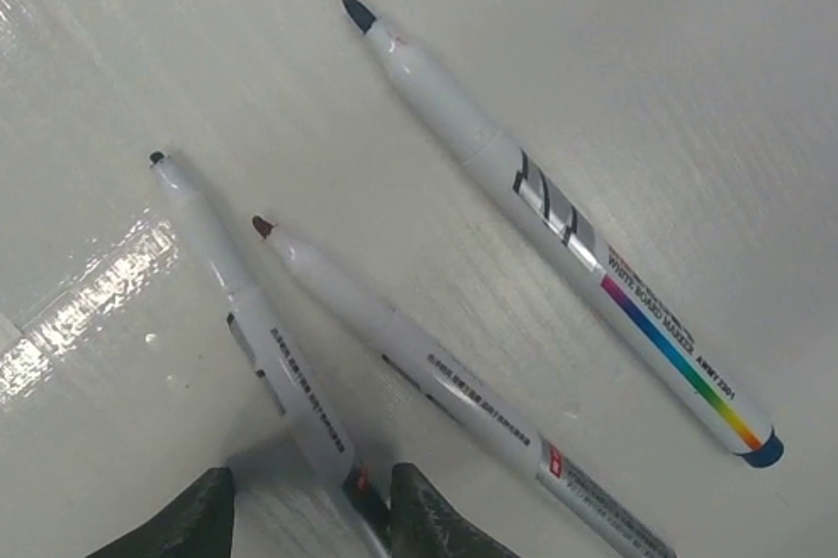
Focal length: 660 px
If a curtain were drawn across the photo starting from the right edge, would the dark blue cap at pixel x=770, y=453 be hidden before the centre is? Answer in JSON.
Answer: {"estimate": "yes"}
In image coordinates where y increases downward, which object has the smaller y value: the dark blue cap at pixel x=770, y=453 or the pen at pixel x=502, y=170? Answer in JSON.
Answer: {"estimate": "the pen"}
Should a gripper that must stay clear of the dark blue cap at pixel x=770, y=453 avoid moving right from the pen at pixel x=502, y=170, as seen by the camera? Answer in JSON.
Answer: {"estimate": "yes"}
